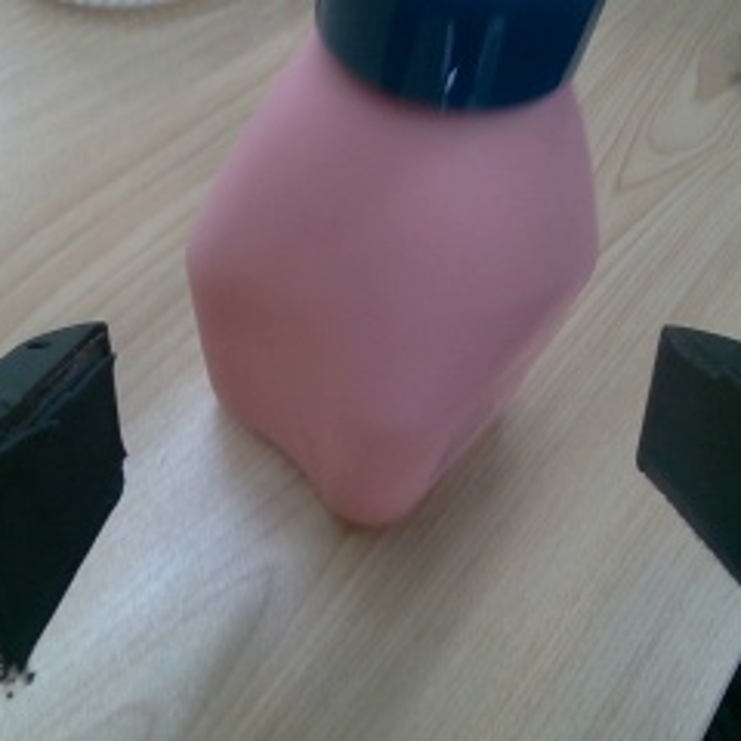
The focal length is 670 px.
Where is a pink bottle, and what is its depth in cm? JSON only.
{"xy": [396, 260], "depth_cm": 10.4}
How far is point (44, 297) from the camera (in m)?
0.201
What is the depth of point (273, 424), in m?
0.162
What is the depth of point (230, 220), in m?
0.119
